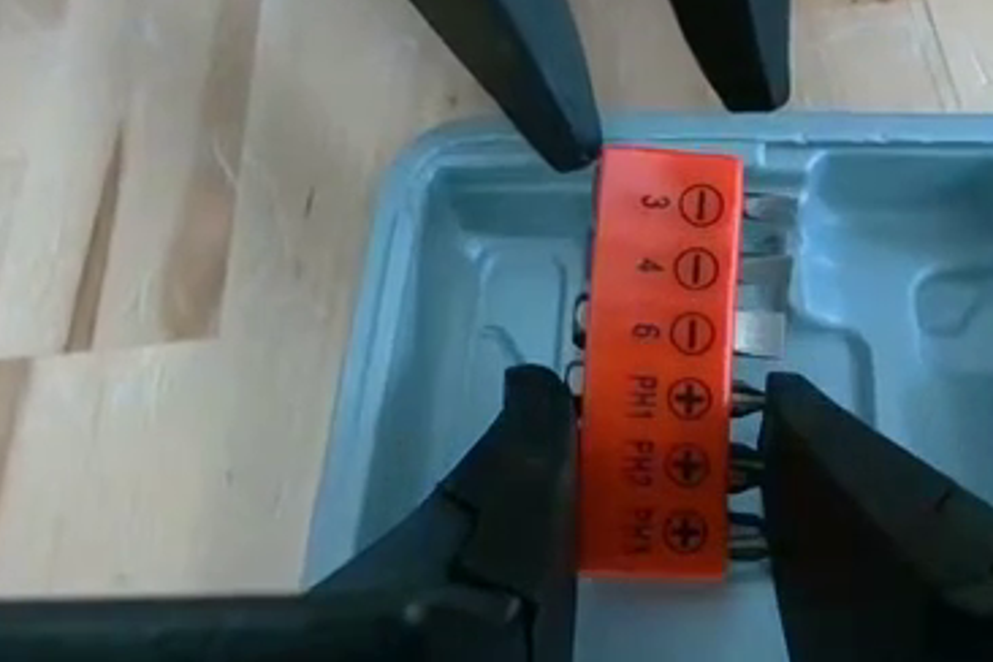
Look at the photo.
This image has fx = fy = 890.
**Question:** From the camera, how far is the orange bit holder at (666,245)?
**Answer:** The orange bit holder at (666,245) sits about 4.4 in away.

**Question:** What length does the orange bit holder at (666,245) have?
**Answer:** Approximately 2.1 in.

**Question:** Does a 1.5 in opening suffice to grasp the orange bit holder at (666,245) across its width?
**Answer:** Yes.

